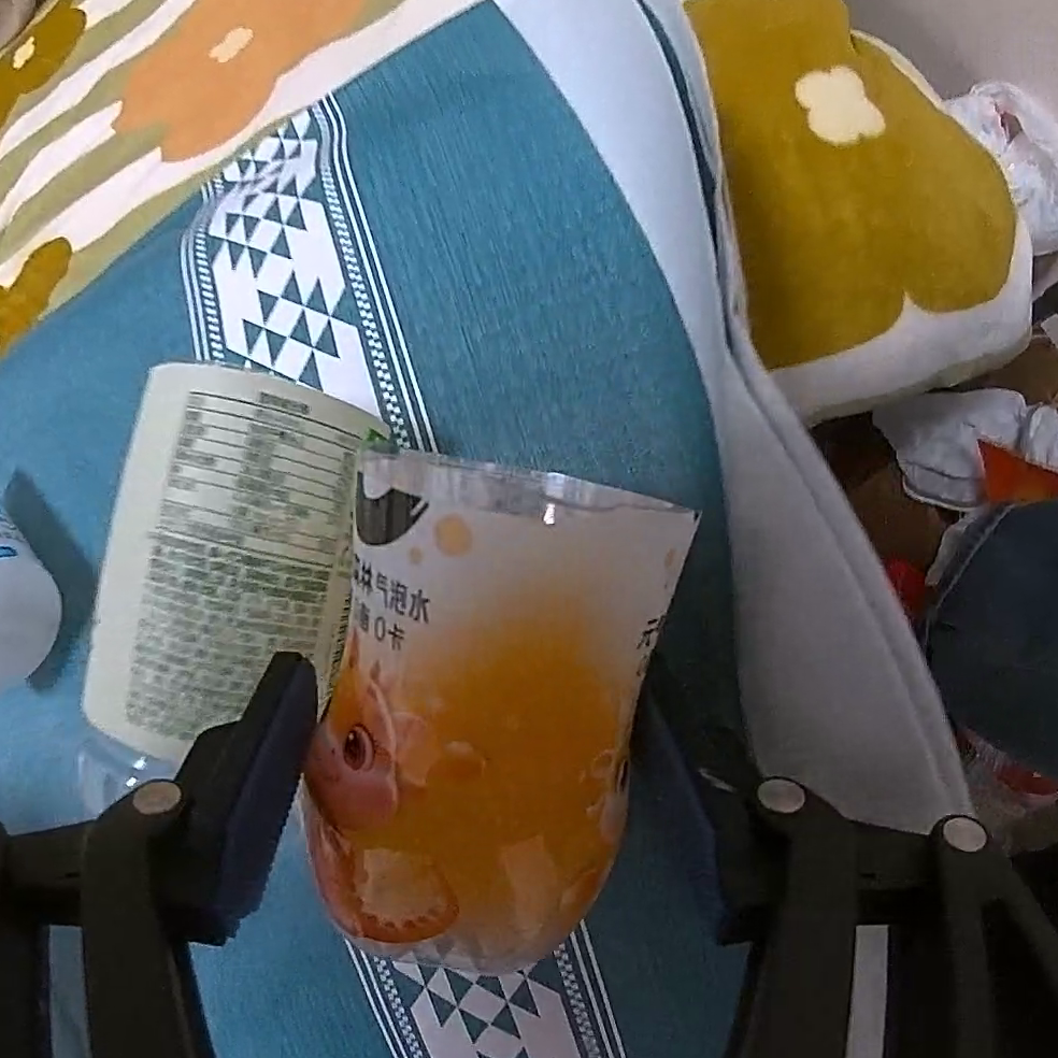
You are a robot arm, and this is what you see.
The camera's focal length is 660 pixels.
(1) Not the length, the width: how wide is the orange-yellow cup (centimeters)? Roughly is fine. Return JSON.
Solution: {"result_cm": 5}
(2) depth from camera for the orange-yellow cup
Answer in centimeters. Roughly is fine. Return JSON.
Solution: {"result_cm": 8}
